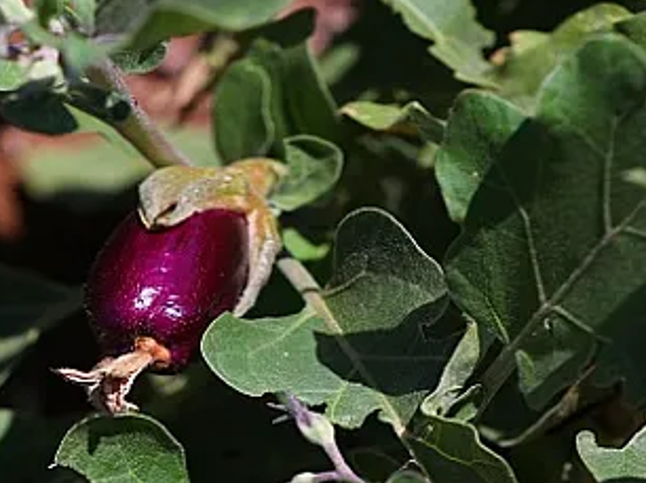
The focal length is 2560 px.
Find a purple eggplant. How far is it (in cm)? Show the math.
Location: (161, 296)
Edges: (87, 387), (231, 209)
Size in pixels = √((231 - 87)² + (387 - 209)²) = 229 px
Real size ≈ 6.0 cm
Depth = focal length · real size / size in pixels = 2560 · 6.0 / 229 = 67.1 cm
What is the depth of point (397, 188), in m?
0.826
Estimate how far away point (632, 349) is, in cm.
60.3
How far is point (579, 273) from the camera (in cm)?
62.0
